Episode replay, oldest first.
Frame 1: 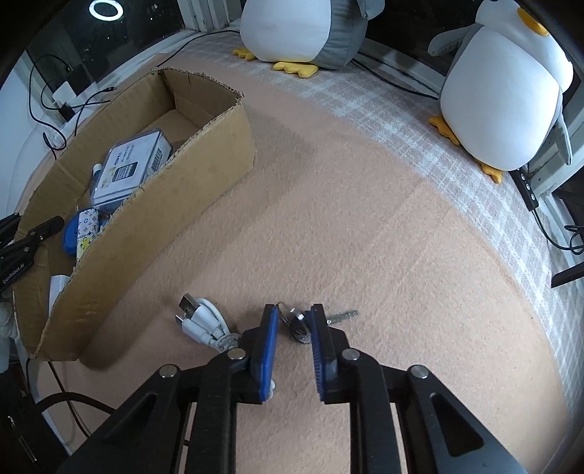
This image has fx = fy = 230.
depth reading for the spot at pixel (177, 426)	4.7 cm
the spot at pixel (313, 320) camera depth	10.6 cm
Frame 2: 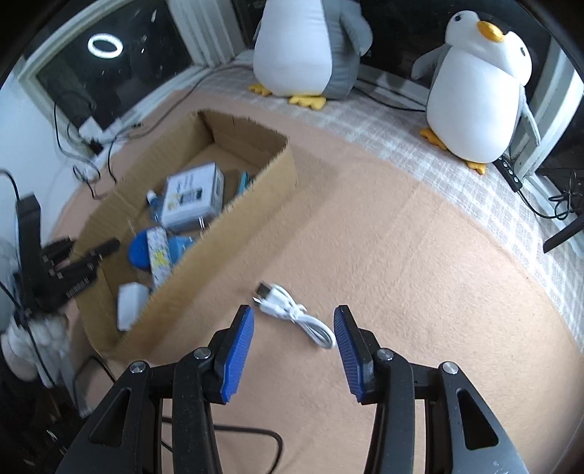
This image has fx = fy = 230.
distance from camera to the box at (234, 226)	17.5 cm
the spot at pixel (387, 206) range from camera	21.1 cm
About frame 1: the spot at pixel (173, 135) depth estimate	17.9 cm
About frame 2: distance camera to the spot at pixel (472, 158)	20.0 cm
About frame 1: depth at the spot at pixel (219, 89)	11.5 cm
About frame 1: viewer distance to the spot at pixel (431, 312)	13.0 cm
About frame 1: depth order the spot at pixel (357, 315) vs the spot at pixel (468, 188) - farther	the spot at pixel (468, 188)
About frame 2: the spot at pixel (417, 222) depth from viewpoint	20.0 cm
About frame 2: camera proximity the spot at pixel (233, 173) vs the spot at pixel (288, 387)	the spot at pixel (288, 387)
